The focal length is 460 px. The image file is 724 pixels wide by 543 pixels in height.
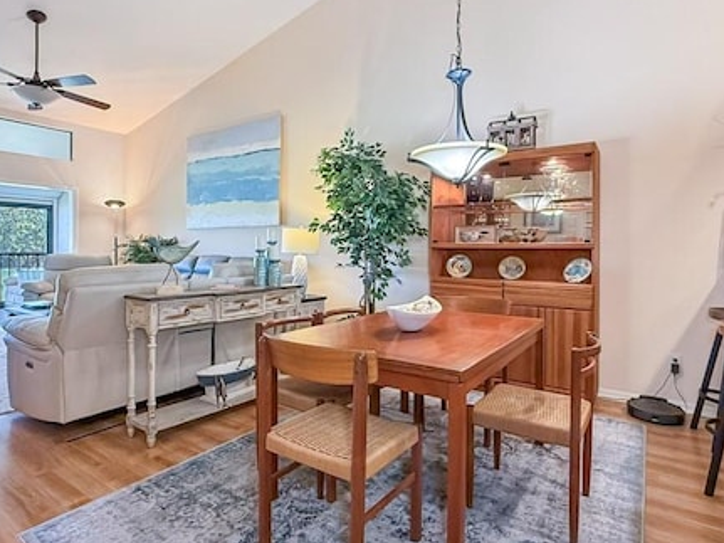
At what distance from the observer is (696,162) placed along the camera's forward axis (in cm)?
343

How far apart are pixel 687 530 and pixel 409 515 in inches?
44.6

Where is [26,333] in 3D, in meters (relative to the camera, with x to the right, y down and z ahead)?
(-2.04, 0.38, 2.62)

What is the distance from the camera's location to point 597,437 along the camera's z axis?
2.99 meters

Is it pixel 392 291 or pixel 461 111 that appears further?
pixel 392 291

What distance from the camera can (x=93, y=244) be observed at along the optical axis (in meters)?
7.13

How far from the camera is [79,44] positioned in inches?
187

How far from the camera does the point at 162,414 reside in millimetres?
2855

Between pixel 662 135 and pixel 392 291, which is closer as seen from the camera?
pixel 662 135

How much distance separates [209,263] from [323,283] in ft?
5.64

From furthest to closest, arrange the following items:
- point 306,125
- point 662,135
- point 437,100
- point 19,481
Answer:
point 306,125, point 437,100, point 662,135, point 19,481

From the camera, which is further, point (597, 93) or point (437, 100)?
point (437, 100)

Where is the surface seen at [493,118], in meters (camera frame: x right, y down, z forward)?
(1.12, -1.34, 4.12)

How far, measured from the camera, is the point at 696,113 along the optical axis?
11.2 feet

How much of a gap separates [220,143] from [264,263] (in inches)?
126

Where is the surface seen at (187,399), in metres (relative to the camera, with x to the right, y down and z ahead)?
(-1.27, 0.91, 3.22)

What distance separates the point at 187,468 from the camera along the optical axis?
7.65ft

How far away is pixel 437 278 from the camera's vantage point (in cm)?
416

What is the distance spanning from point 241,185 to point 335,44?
80.7 inches

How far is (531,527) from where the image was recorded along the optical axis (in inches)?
79.0

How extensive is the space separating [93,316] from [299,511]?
5.30 ft

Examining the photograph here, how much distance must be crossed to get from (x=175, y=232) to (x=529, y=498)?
6005mm

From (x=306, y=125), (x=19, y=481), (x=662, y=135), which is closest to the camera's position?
(x=19, y=481)
